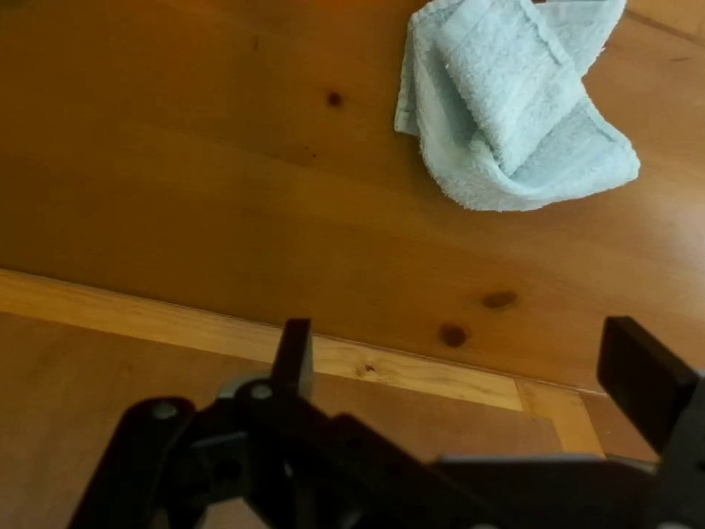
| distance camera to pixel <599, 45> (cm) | 32.5 |
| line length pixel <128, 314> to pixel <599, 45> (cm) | 38.3 |
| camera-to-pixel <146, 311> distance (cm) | 43.6 |
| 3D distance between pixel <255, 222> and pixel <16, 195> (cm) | 16.9 |
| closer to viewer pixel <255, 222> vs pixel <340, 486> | pixel <340, 486> |
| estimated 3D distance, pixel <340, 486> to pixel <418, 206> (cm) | 34.3 |
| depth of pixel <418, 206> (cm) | 41.3 |
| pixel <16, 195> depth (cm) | 38.9 |
